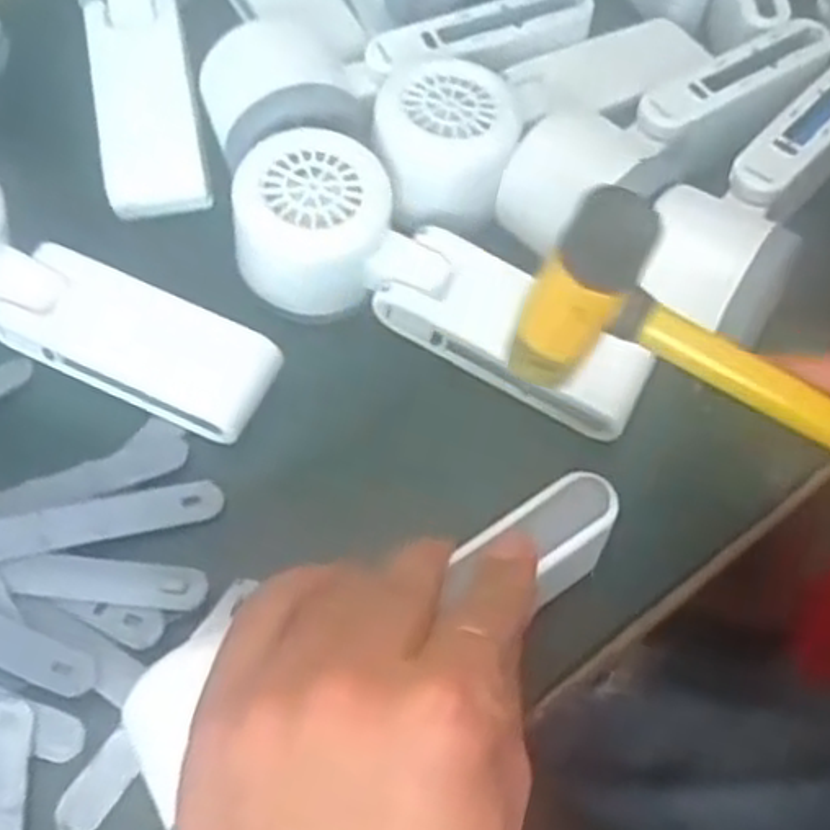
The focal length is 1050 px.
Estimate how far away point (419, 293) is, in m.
0.374
